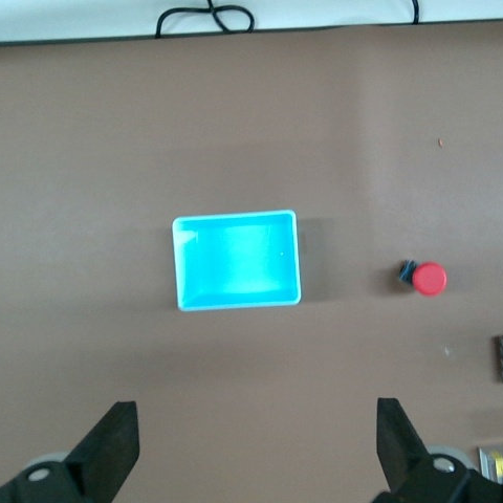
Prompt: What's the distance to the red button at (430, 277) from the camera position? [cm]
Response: 45.6 cm

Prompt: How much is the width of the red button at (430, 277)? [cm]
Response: 3.8 cm

